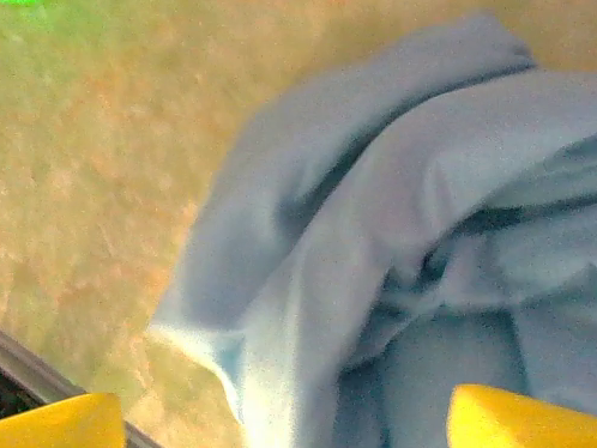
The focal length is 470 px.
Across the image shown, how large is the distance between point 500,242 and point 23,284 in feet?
1.439

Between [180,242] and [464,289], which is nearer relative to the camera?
[464,289]

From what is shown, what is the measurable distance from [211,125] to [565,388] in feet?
0.876

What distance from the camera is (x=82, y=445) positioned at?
2.93 inches

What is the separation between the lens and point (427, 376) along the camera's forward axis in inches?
9.65

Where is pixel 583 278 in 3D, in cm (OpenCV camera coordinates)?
(13.4, 2.6, 22.4)

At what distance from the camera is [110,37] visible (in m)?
0.368

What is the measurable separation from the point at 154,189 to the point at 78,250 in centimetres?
11.0

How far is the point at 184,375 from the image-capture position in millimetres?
377

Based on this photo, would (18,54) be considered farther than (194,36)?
Yes

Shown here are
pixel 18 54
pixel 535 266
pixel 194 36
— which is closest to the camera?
pixel 535 266

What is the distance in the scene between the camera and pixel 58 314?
0.437 metres

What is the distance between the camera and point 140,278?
1.262 feet

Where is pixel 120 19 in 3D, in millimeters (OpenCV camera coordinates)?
(-141, -161, 362)

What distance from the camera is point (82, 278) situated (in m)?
0.415

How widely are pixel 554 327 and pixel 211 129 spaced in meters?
0.247

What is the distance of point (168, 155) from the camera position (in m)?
0.357
